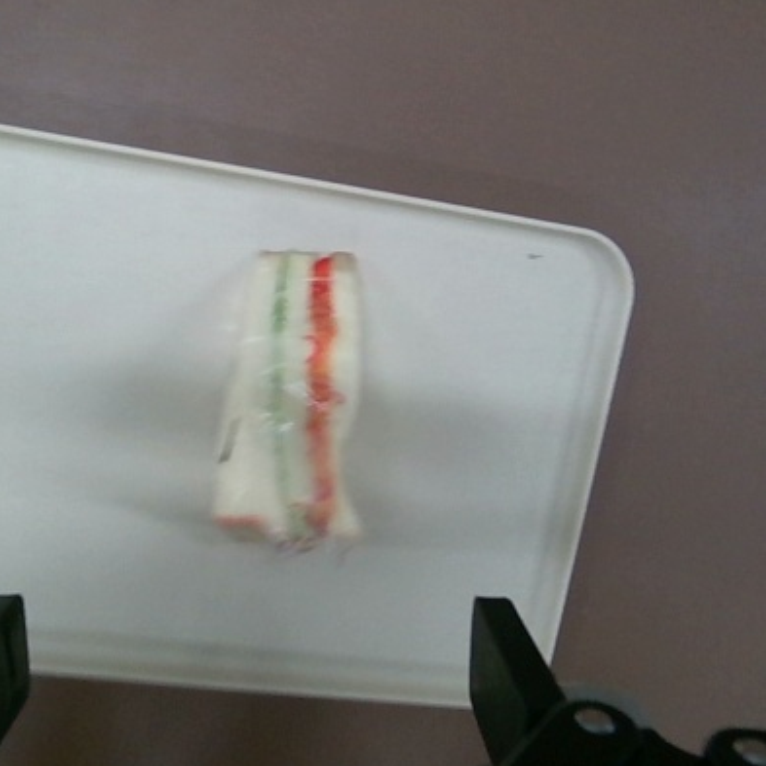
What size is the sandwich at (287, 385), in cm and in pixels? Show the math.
True size ~ 14.1 cm
Edge pixels: (287, 252), (287, 548)
Size in pixels = 548 - 252 = 296 px
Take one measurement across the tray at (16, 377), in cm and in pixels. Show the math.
True size ~ 26.9 cm
Edge pixels: (160, 683), (251, 171)
Size in pixels = sqrt((251 - 160)**2 + (683 - 171)**2) = 520 px
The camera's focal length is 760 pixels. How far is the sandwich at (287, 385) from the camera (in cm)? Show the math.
Depth = focal length * true size / size in pixels = 760 * 14.1 / 296 = 36.2 cm
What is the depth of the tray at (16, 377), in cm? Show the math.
Depth = focal length * true size / size in pixels = 760 * 26.9 / 520 = 39.3 cm
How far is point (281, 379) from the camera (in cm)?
35.9
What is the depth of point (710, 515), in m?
0.427
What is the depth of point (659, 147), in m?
0.388
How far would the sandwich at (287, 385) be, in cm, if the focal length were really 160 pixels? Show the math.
Depth = focal length * true size / size in pixels = 160 * 14.1 / 296 = 7.6 cm
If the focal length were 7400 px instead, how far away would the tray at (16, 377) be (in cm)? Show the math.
Depth = focal length * true size / size in pixels = 7400 * 26.9 / 520 = 382.8 cm
